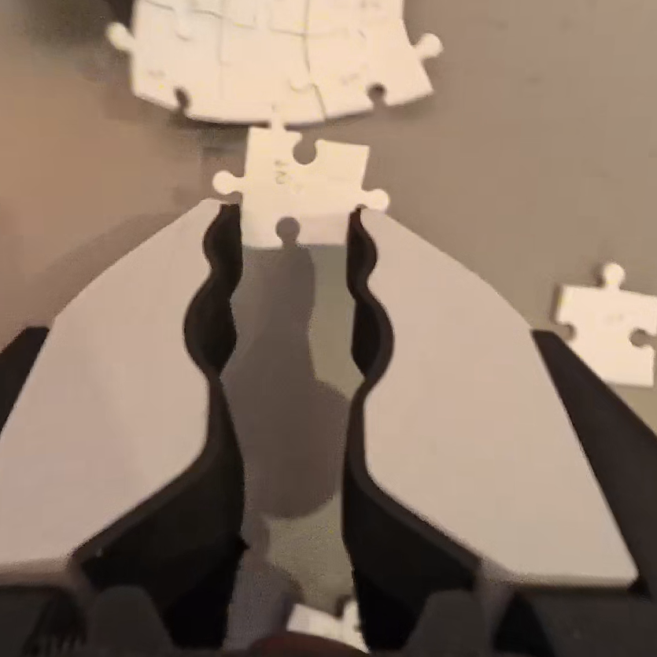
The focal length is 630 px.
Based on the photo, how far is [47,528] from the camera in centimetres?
6.7

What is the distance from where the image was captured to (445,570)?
7.0cm

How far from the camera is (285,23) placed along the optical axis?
0.16 meters

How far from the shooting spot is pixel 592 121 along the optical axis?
0.18 m

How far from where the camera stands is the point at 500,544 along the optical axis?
0.07m

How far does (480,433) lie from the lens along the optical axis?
0.263ft

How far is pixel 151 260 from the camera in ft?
0.34

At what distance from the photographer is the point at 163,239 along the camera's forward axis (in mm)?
110

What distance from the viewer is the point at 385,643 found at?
0.576 feet
